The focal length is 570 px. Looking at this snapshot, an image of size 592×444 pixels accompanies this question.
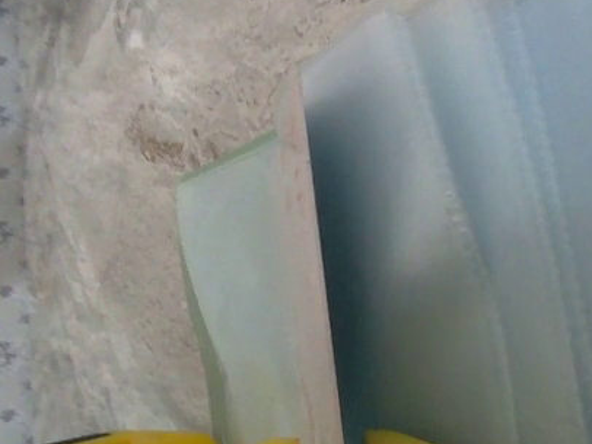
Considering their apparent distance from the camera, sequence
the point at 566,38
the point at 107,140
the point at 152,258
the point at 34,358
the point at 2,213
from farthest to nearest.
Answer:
the point at 2,213
the point at 34,358
the point at 107,140
the point at 152,258
the point at 566,38

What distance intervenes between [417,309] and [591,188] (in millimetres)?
34

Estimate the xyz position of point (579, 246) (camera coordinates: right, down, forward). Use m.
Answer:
(0.035, 0.003, 0.069)

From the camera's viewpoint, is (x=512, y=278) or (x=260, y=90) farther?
(x=260, y=90)

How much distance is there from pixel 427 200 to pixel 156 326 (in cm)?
16.2

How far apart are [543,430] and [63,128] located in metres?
0.367

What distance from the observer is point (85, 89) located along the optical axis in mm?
327

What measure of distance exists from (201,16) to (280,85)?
6.1cm

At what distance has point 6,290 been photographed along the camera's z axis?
21.80 inches

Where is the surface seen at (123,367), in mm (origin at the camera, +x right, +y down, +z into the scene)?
(-79, 67, 264)

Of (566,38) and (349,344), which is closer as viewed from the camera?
(566,38)

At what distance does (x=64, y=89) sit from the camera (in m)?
0.378

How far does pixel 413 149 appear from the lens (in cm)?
9.2

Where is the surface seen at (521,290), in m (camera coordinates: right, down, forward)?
(0.031, 0.009, 0.075)

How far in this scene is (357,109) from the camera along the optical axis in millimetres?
104

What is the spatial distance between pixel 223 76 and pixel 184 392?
10.9 centimetres

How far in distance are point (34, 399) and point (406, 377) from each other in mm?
482

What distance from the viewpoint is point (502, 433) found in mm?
78

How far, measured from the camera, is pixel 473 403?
8.2cm

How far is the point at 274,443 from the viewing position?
3.38 inches

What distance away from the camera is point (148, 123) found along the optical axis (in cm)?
23.7

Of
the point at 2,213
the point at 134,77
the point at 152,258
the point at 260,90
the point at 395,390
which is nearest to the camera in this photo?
the point at 395,390

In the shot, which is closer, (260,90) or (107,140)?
(260,90)
